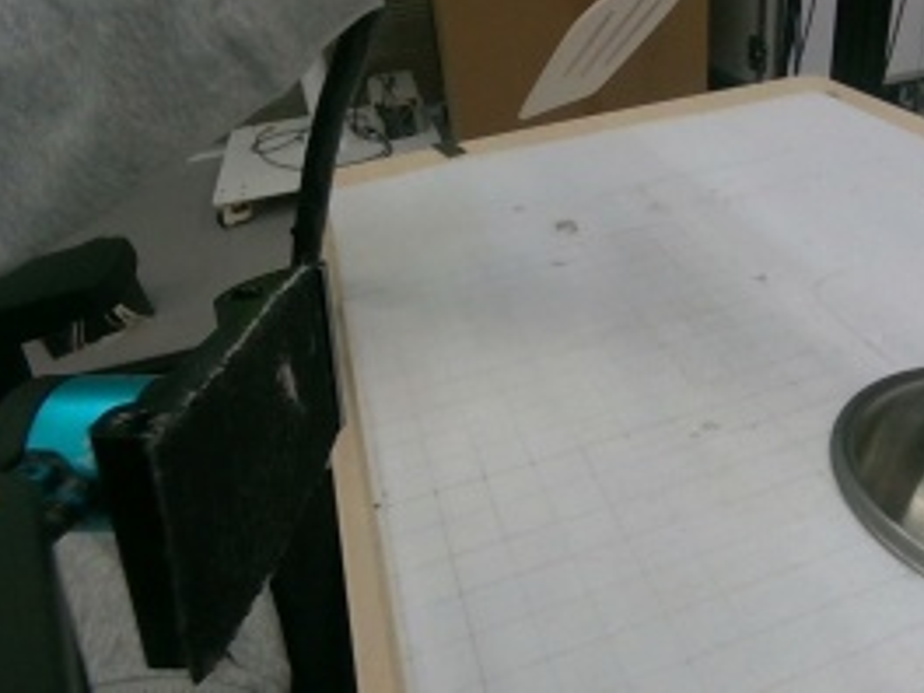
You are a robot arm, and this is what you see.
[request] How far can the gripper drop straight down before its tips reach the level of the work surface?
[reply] The tips are 19.4cm up.
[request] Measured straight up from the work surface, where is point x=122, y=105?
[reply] It's 16.7cm up.
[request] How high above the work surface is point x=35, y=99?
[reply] It's 17.6cm up.
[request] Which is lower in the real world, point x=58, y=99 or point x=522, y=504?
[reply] Point x=522, y=504 is lower.
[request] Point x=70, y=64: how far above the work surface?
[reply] It's 18.8cm up.
